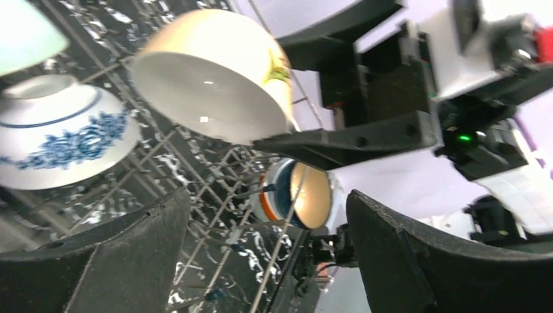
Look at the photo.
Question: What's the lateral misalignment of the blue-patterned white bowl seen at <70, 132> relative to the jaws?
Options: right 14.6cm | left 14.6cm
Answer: left 14.6cm

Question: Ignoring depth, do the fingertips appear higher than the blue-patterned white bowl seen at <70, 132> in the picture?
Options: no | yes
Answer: no

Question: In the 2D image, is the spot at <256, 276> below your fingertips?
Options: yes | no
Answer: yes

